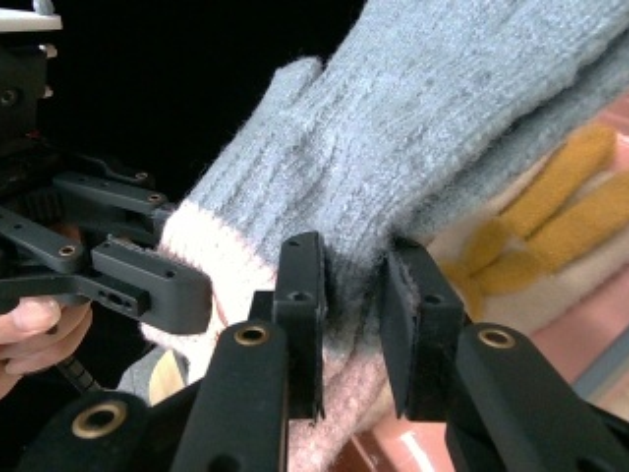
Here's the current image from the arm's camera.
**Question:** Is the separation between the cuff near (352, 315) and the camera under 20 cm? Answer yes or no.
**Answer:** yes

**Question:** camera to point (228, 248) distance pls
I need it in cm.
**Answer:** 13.8 cm

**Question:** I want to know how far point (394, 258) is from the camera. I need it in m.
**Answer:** 0.091 m

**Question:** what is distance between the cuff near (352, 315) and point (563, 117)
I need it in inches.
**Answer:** 2.3 in

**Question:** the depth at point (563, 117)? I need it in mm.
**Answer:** 83 mm

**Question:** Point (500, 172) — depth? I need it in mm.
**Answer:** 88 mm

